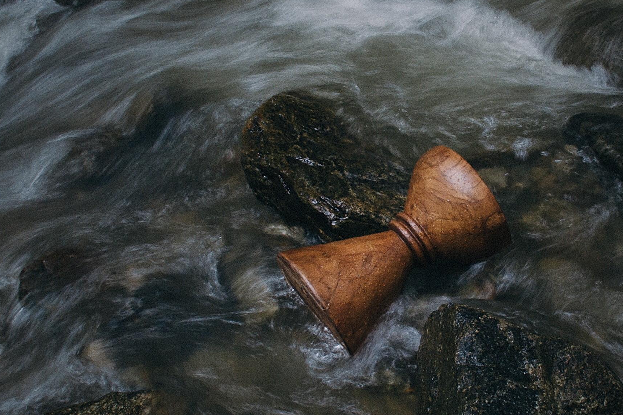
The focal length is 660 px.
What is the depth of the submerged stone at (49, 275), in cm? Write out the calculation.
Opposite edges: (18, 293), (88, 258)
Actual size ≈ 39.1 cm
Apparent size = √((88 - 18)² + (293 - 258)²) = 78 px
Depth = focal length · actual size / apparent size = 660 · 39.1 / 78 = 330.8 cm
